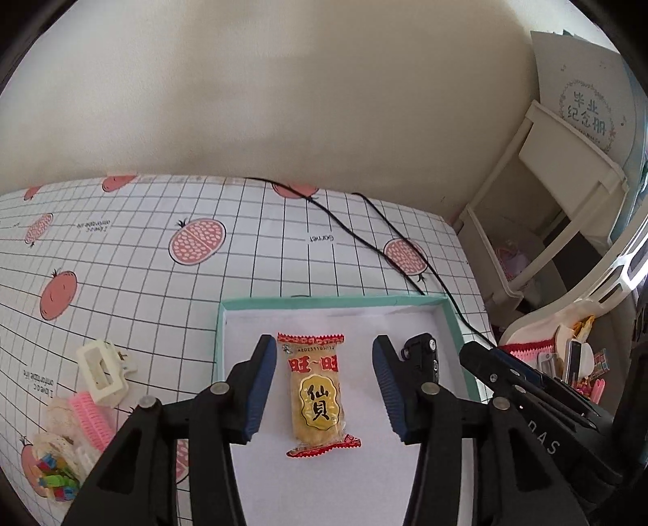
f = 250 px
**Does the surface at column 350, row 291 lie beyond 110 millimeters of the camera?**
yes

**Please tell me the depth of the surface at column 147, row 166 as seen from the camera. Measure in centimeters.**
35.9 centimeters

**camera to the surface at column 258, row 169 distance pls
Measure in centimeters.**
40.5 centimeters

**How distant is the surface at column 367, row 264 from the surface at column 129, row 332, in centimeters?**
26.9 centimeters

